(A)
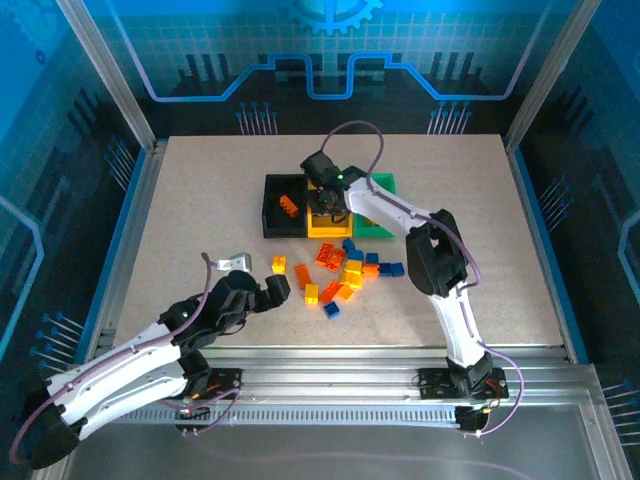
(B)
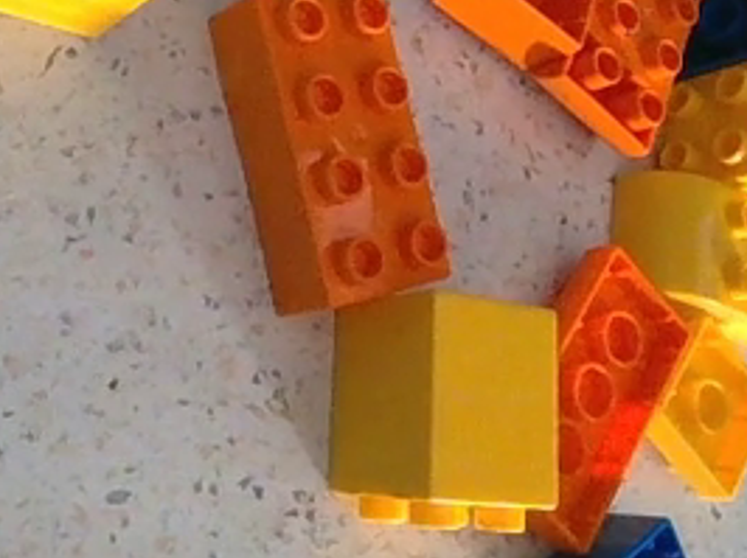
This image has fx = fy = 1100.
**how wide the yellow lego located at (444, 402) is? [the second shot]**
Around 1.7 inches.

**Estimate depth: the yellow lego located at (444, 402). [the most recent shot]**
Around 7.8 inches.

